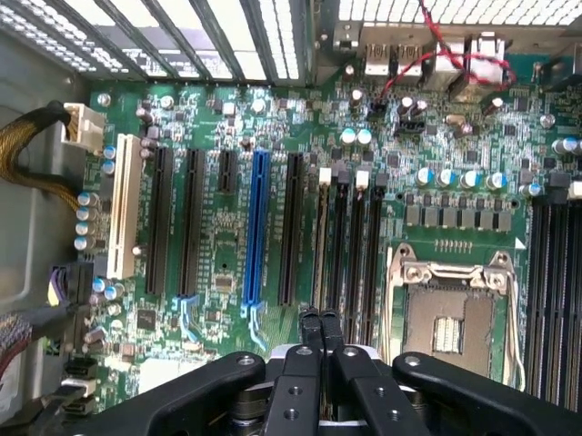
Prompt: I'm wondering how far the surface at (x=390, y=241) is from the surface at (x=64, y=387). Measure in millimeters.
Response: 215 millimetres

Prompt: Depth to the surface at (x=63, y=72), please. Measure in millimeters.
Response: 213 millimetres

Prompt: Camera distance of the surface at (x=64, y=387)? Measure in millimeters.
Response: 213 millimetres

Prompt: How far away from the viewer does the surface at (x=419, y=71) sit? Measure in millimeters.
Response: 198 millimetres

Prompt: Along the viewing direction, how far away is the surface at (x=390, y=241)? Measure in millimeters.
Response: 212 millimetres

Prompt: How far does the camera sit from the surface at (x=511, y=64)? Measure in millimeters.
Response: 201 millimetres

